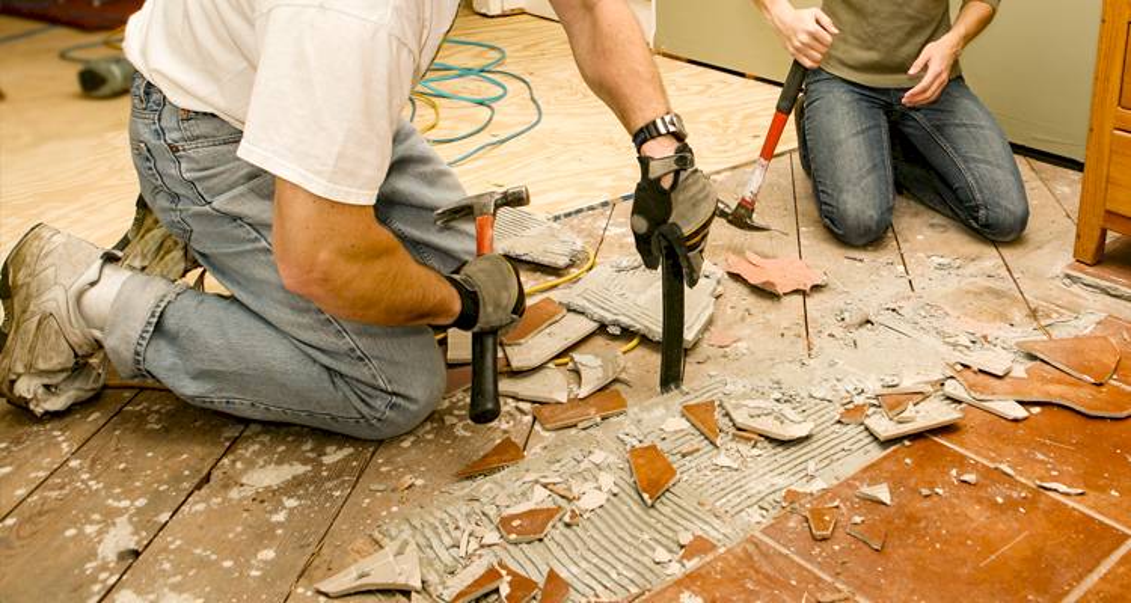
Q1. Quick question, how long is the hammer @ (486,338)?
A1. 0.31m

Q2. Would the blue jeans @ (260,312) go between two walls 0.9m apart?
A2. yes

Q3. Could you tell me the width of the black and gray work glove @ (673,211)?
A3. 0.11m

Q4. What is the maximum extent of the terracotta tile piece @ (581,410)?
A4. 0.13m

